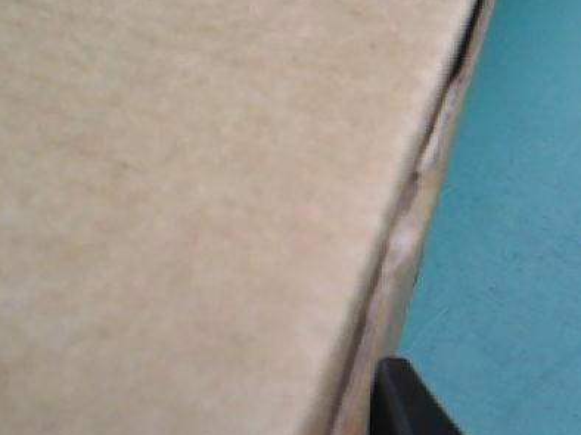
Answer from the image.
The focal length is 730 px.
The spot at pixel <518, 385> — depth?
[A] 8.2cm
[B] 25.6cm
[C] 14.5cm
B
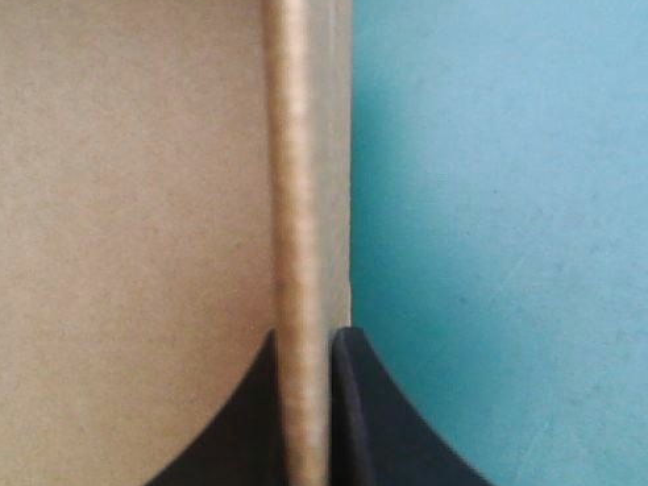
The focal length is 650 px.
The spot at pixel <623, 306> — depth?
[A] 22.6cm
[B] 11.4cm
A
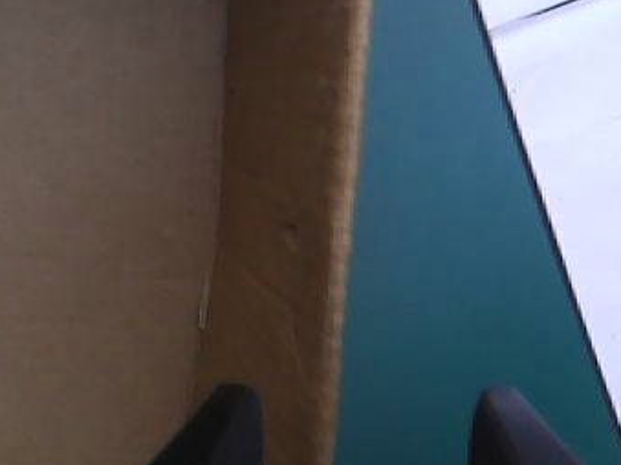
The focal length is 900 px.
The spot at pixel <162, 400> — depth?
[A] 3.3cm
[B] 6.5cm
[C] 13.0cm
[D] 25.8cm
D
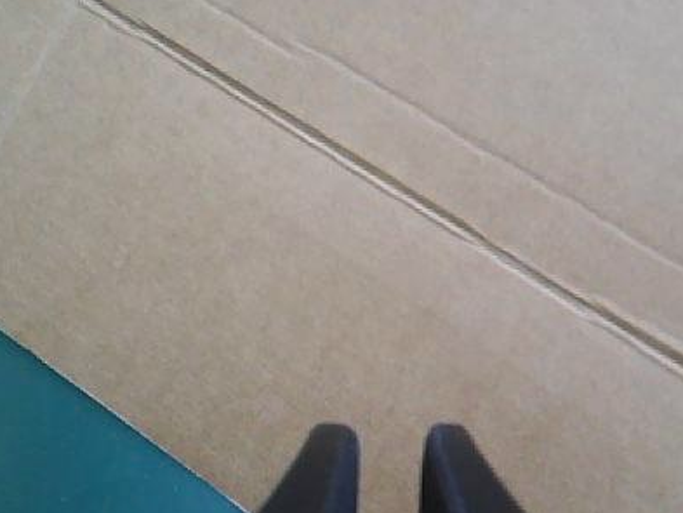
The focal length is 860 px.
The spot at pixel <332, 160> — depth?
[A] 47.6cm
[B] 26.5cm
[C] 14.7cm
B
